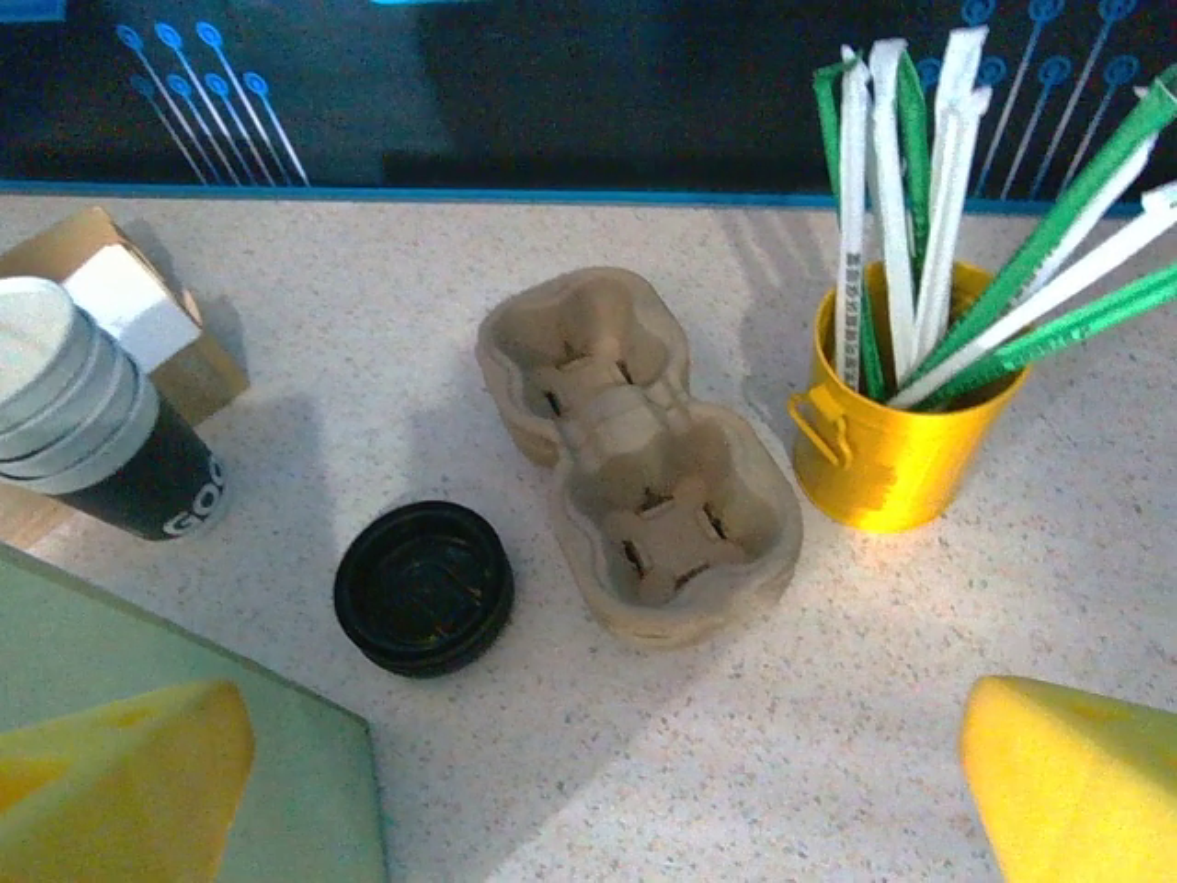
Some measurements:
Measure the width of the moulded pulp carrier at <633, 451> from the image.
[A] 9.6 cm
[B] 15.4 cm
A
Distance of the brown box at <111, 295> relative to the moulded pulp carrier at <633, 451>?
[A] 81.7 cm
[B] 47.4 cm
B
